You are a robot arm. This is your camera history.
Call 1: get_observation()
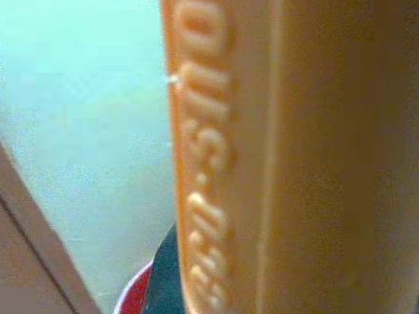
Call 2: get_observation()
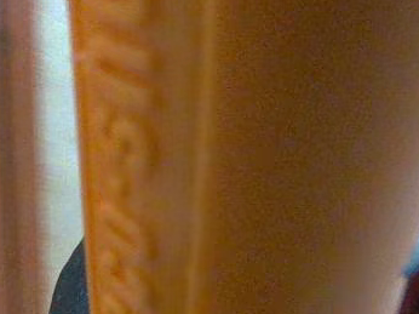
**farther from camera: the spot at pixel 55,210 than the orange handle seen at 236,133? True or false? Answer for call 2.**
True.

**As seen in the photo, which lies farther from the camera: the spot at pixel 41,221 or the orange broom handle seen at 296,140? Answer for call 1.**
spot at pixel 41,221

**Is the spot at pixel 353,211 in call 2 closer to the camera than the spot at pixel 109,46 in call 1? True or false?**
True.

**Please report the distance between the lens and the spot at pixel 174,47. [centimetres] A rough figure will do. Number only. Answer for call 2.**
5

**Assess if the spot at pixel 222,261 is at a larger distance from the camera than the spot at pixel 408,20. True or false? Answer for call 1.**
True.

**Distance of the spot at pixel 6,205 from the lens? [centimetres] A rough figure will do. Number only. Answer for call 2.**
52

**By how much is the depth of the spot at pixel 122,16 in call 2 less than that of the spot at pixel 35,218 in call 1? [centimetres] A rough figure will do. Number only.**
50

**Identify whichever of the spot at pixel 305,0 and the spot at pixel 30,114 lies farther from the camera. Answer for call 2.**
spot at pixel 30,114

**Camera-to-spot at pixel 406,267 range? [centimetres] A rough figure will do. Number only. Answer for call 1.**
6

